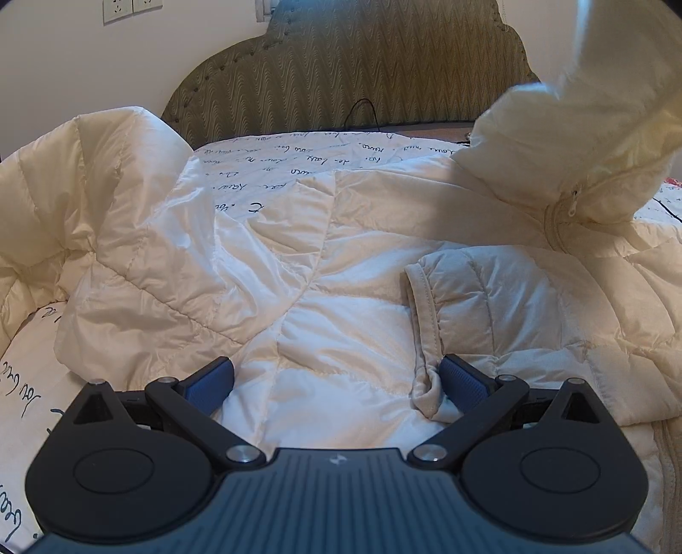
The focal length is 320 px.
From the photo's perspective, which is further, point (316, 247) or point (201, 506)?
point (316, 247)

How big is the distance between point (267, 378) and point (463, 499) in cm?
9.1

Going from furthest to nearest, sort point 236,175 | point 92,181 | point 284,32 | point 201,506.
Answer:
point 284,32 > point 236,175 > point 92,181 > point 201,506

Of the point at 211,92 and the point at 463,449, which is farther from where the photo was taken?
the point at 211,92

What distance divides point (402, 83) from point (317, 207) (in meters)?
0.988

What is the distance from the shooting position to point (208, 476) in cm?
5.1

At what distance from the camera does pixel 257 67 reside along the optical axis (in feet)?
2.303

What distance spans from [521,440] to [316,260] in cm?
14.2

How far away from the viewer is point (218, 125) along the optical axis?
735 mm

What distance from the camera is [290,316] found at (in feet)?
0.492

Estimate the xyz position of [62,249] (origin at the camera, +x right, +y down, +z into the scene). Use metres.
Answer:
(-0.208, -0.027, 0.175)

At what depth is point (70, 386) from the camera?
0.428ft

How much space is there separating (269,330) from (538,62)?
204.1cm

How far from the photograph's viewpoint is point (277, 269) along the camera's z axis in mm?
174

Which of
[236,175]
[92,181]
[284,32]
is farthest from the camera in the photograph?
[284,32]

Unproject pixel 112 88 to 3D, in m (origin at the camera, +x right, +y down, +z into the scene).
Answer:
(-0.585, -0.513, 0.561)

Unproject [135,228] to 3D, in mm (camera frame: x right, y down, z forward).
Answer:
(-97, -27, 130)

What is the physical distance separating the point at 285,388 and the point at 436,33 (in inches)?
50.79

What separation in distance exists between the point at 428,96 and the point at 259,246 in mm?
1122

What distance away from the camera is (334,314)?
0.149m

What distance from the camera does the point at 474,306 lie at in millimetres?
138

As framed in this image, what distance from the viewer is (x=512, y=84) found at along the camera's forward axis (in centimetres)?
116.9

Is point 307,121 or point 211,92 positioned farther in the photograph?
point 307,121
